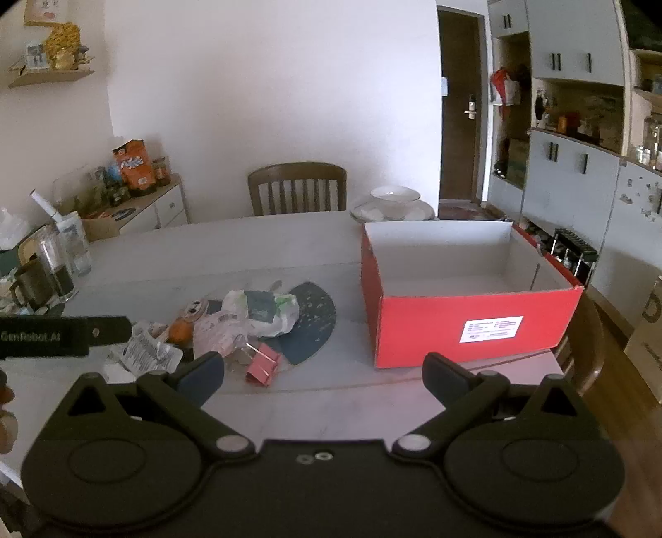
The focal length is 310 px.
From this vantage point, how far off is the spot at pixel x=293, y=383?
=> 35.6cm
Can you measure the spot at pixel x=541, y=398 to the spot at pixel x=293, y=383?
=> 32.0cm
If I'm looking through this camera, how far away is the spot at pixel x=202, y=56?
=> 103.7cm
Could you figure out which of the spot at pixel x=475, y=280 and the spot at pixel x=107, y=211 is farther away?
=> The spot at pixel x=107, y=211
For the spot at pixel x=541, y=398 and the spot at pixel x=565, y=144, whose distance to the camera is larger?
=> The spot at pixel x=565, y=144
